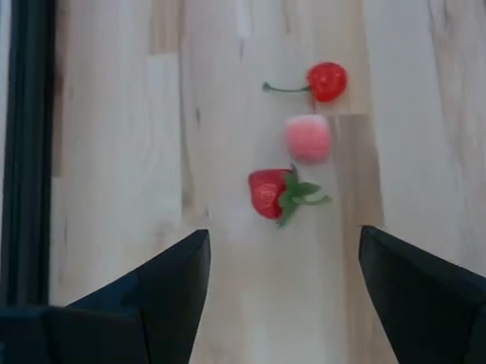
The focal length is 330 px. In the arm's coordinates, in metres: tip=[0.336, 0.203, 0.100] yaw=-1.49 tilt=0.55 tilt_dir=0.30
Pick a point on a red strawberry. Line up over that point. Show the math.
Red strawberry: pixel (273, 192)
Spot straight below the gripper: (289, 244)
Offset right in the image ≈ -0.008 m
Offset up in the image ≈ 0.029 m
Image right, in the arm's axes = (cos(yaw), sin(yaw)) = (cos(-1.49), sin(-1.49)) = (0.081, -0.997)
Image up, in the arm's axes = (-sin(yaw), cos(yaw)) = (0.997, 0.081)
Move = offset right · image right + offset up · image up = -0.008 · (0.081, -0.997) + 0.029 · (0.997, 0.081) = (0.028, 0.010) m
Target = tip + move = (0.336, 0.203) + (0.028, 0.010) = (0.364, 0.213) m
Length of the move = √(0.028² + 0.010²) = 0.030 m
Lined up to begin with (within 0.02 m)? 0.030 ≥ 0.02, so no
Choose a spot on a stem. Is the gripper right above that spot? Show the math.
Stem: pixel (288, 90)
Spot straight below the gripper: (289, 244)
Offset right in the image ≈ 0.001 m
Offset up in the image ≈ 0.104 m
Image right, in the arm's axes = (cos(yaw), sin(yaw)) = (cos(-1.49), sin(-1.49)) = (0.081, -0.997)
Image up, in the arm's axes = (-sin(yaw), cos(yaw)) = (0.997, 0.081)
Move = offset right · image right + offset up · image up = 0.001 · (0.081, -0.997) + 0.104 · (0.997, 0.081) = (0.104, 0.007) m
Target = tip + move = (0.336, 0.203) + (0.104, 0.007) = (0.440, 0.210) m
Length of the move = √(0.104² + 0.007²) = 0.104 m
Lined up (within 0.02 m)? 0.104 ≥ 0.02, so no
